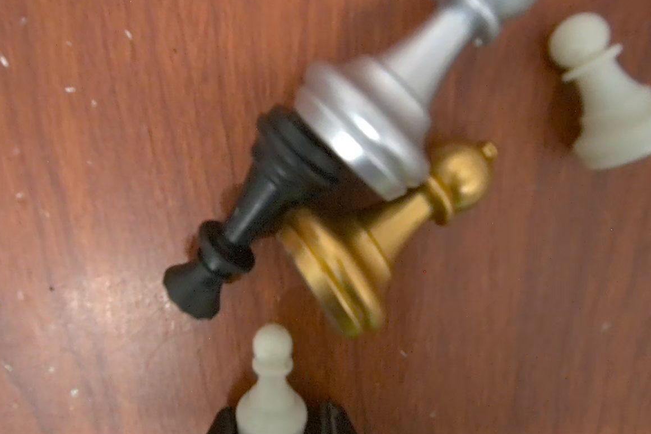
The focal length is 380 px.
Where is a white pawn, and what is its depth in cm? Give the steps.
Location: (635, 121)
Endpoints: (594, 13), (642, 157)
Size in pixels = √((642 - 594)² + (157 - 13)²) = 152 px
Actual size ≈ 2.4 cm
Depth = focal length × actual size / size in pixels = 380 × 2.4 / 152 = 6.0 cm
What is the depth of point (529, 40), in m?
0.069
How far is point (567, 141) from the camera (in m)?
0.074
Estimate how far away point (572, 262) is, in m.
0.081
